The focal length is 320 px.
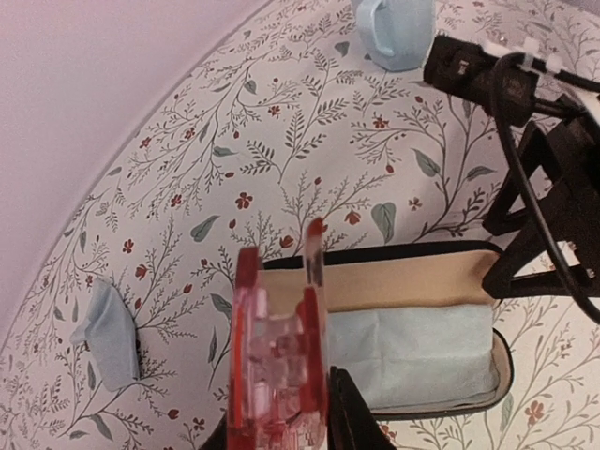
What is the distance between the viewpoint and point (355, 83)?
0.999ft

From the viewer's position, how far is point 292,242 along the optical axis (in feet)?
0.827

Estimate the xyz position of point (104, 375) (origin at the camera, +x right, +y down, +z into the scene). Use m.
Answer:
(-0.189, 0.151, 0.249)

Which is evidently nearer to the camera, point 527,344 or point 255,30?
point 527,344

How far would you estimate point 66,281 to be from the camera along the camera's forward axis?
0.324m

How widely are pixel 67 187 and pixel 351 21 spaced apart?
45.1 cm

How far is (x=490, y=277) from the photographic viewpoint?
0.149 metres

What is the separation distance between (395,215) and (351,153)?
0.070 meters

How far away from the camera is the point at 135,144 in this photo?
0.383m

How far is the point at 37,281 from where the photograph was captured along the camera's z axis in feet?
1.139

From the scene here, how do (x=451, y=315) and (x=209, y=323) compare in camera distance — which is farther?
(x=209, y=323)

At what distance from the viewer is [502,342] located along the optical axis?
6.52 inches

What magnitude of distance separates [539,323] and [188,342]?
0.879 feet

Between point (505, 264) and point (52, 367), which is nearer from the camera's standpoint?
point (505, 264)

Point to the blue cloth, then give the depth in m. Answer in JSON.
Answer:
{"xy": [413, 360], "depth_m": 0.168}

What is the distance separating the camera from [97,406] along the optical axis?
0.241 m

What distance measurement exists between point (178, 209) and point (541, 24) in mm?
489

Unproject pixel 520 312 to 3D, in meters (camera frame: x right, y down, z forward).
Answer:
(0.152, 0.063, 0.176)
